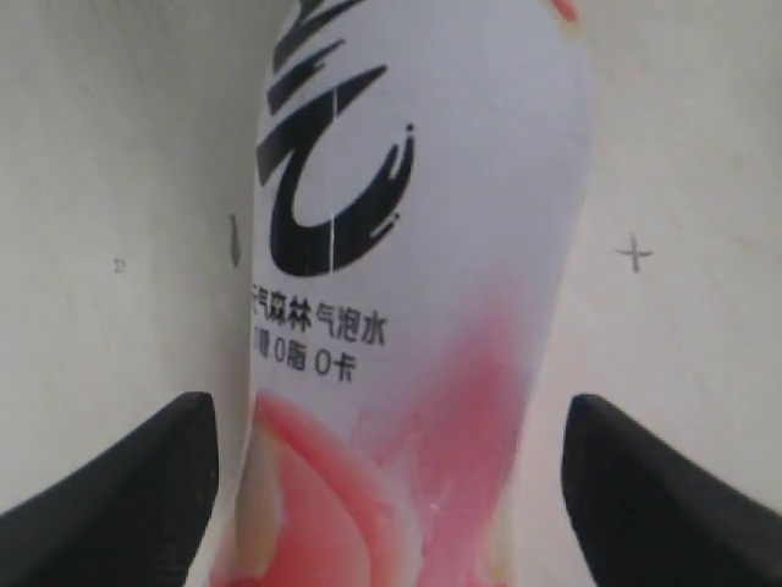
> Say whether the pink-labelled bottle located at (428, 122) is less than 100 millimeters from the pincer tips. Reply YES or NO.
YES.
